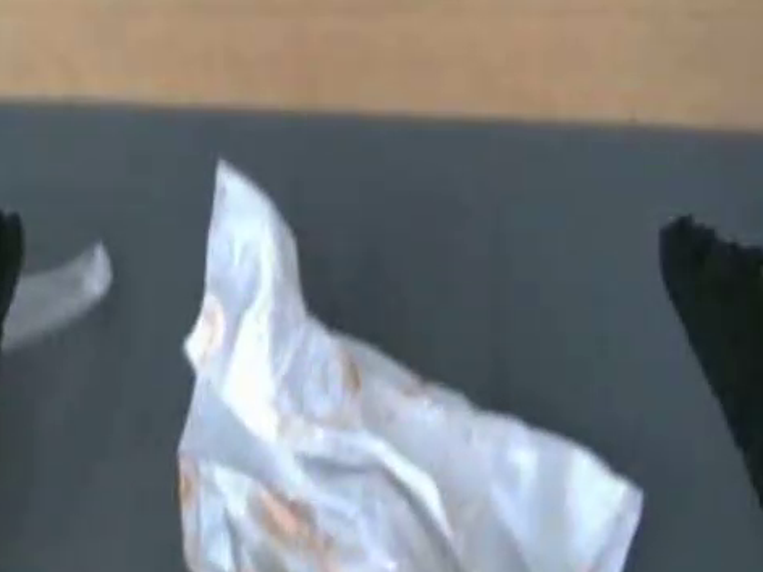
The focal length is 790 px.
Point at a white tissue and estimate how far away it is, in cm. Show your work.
Pixel: (364, 511)
Opposite edges: (179, 460), (628, 548)
Size in the image = √((628 - 179)² + (548 - 460)²) = 458 px
Physical size ≈ 10.1 cm
Distance from the camera = focal length · physical size / size in the image = 790 · 10.1 / 458 = 17.4 cm
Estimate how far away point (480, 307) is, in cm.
21.1
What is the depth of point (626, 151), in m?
0.229
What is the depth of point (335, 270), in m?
0.221
